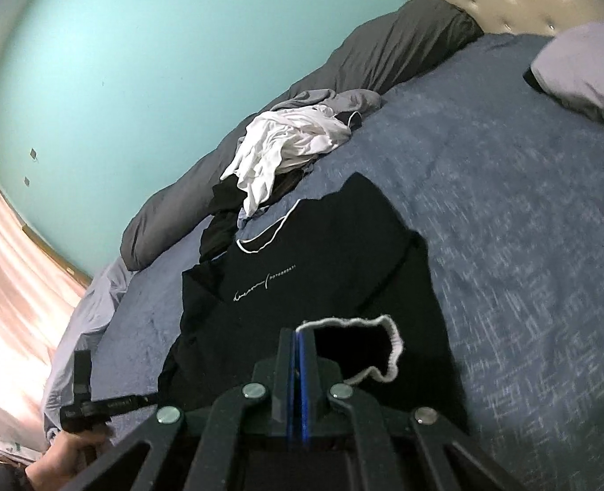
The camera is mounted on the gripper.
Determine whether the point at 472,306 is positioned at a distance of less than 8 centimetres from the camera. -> No.
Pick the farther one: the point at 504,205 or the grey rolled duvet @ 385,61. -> The grey rolled duvet @ 385,61.
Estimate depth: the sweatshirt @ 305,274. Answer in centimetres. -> 33.7 centimetres.
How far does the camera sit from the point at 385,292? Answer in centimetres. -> 24.5 centimetres.
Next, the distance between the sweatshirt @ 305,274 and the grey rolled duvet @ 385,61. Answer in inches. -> 26.5 inches.
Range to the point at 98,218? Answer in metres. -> 1.305 metres.
